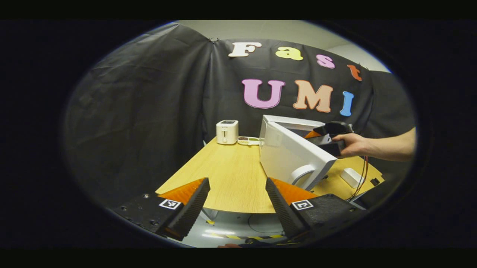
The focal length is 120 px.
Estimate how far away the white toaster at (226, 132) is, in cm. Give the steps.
Real size ≈ 13.5 cm
Edges: (215, 132), (238, 132)
Size in the image = 238 − 215 = 23 px
Distance = focal length × real size / size in the image = 120 × 13.5 / 23 = 70.4 cm
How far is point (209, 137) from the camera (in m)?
0.96
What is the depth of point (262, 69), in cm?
71.9
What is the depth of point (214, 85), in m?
0.80
